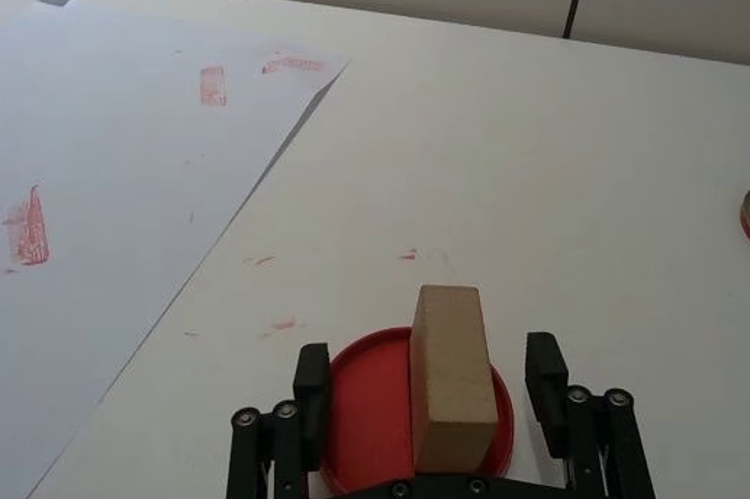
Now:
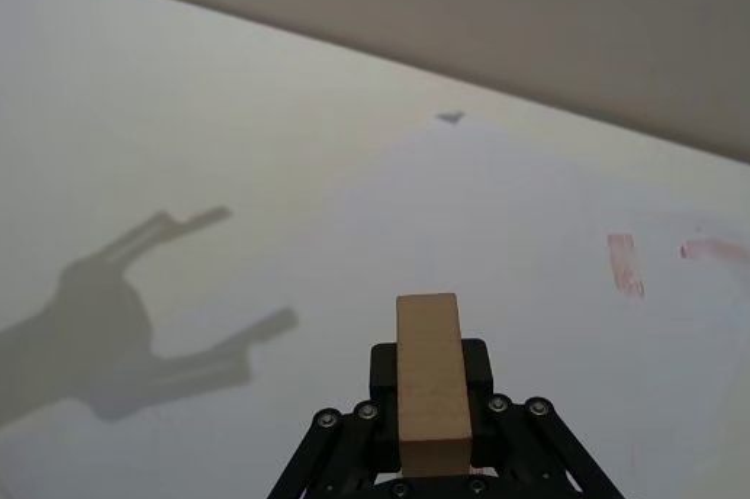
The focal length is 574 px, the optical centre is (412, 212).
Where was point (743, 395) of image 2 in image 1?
[296, 153]
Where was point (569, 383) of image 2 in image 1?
[147, 174]
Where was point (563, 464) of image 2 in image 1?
on the gripper
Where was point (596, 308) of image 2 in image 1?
[181, 119]
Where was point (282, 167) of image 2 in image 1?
out of view
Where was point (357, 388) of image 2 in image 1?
out of view
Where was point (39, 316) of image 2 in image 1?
out of view
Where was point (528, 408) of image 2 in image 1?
on the gripper
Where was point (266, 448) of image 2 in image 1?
out of view
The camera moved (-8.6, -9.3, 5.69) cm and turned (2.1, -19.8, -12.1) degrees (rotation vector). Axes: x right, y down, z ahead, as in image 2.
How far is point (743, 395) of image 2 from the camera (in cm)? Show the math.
Match in image 1: (296, 153)
Lens distortion: small
Without the rotation = (296, 153) rotated by (-2.1, 19.8, 12.1) degrees = (508, 173)
Parallax in x = 508 - 743 = -235 px
Pixels from centre = 508 - 412 = 96 px
Depth = (focal length * move right - pixels from centre * move ahead) / parallax = (574 * (-8.6) - 96 * 5.69) / (-235) = (-4936.4 - 546.24) / (-235) = -5482.64 / (-235) = 23.3 cm
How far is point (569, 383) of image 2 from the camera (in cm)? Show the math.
Match in image 1: (147, 174)
Lens distortion: small
Without the rotation = (147, 174) rotated by (-2.1, 19.8, 12.1) degrees = (371, 168)
Parallax in y = 168 - 383 = -215 px
Pixels from centre = 168 - 212 = -44 px
Depth = (focal length * move down - pixels from centre * move ahead) / parallax = (574 * (-9.3) - (-44) * 5.69) / (-215) = (-5338.2 - (-250.36)) / (-215) = -5087.84 / (-215) = 23.7 cm
